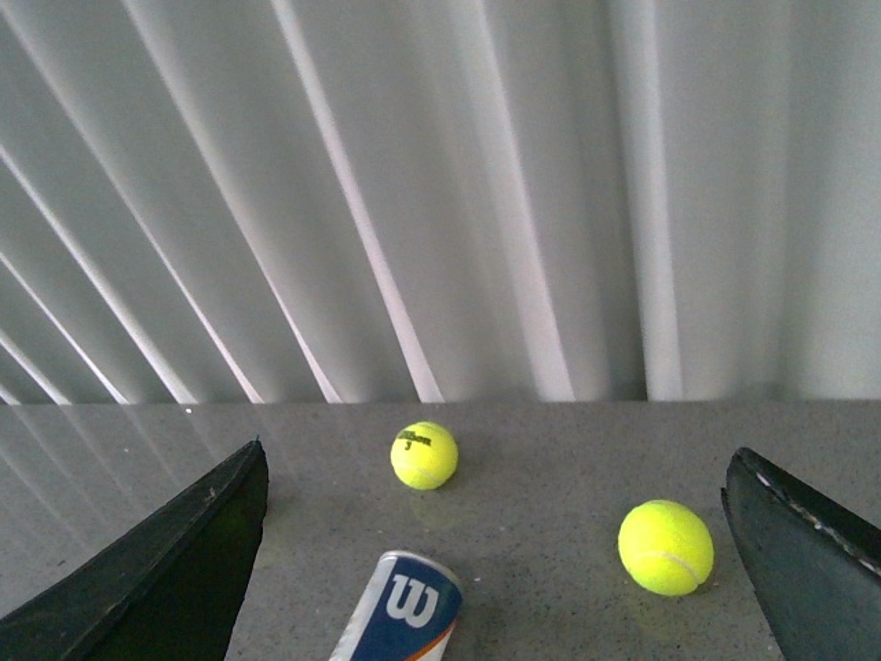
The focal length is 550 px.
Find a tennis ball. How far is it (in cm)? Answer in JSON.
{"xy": [665, 543], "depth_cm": 38.8}
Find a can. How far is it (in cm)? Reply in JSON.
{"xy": [405, 613], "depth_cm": 38.8}
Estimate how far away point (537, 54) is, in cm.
42.6
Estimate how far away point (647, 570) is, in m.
0.394
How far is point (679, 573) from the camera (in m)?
0.381
